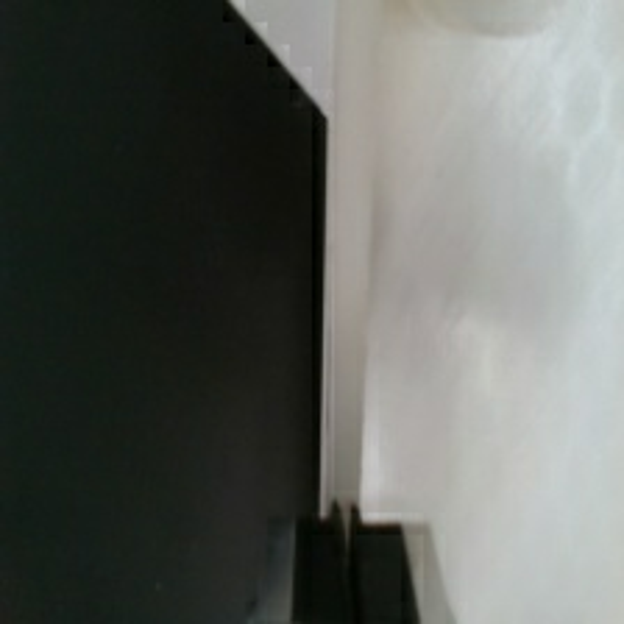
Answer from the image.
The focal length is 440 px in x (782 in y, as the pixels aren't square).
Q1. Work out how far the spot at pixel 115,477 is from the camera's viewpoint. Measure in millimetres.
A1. 119mm

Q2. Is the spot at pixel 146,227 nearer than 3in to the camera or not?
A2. no

